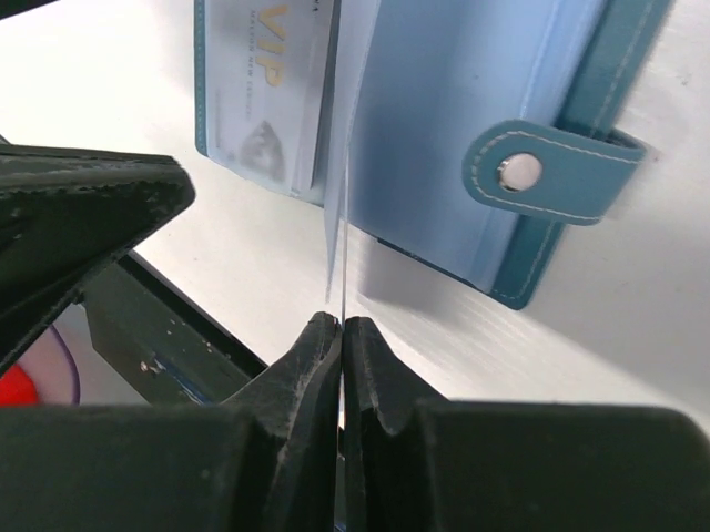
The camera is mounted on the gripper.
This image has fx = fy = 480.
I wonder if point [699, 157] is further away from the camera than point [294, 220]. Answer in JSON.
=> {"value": false}
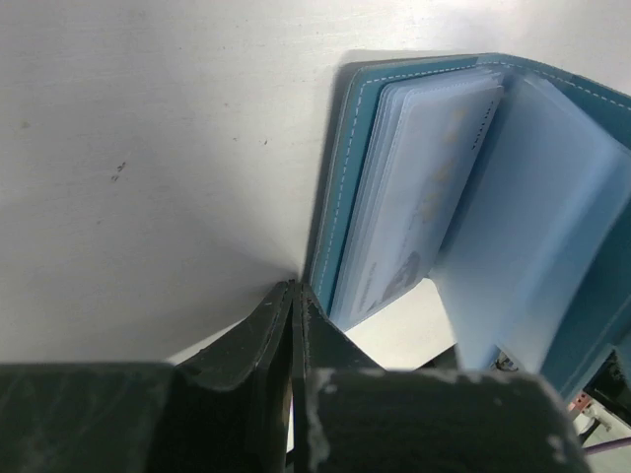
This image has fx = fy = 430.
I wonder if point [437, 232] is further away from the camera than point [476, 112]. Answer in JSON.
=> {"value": true}
